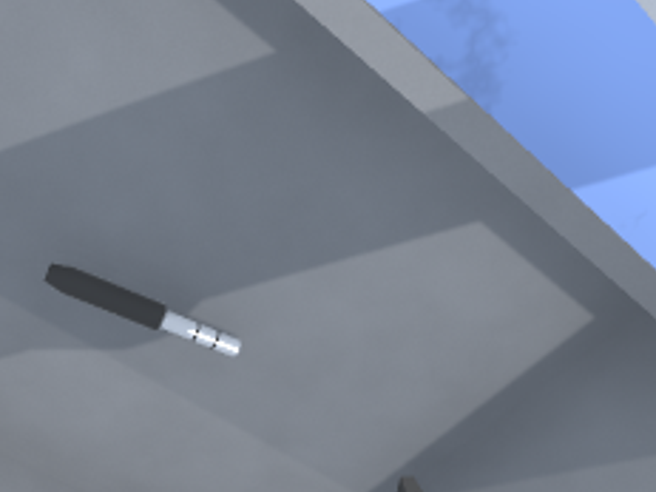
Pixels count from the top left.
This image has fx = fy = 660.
The plug at <134, 305> to point <274, 436>, how far?
8.5 centimetres.

Need depth of point <274, 436> from the camera.
25.7 centimetres.

Can you see whether point <9, 69> or point <447, 220> is farther from the camera?
Point <447, 220>.

camera to point <163, 391> distance pls
23.9 centimetres.

Estimate how far from the lens the plug at <134, 305> is.
21.0 centimetres.

What is the depth value of point <177, 317>?
21.8 centimetres.

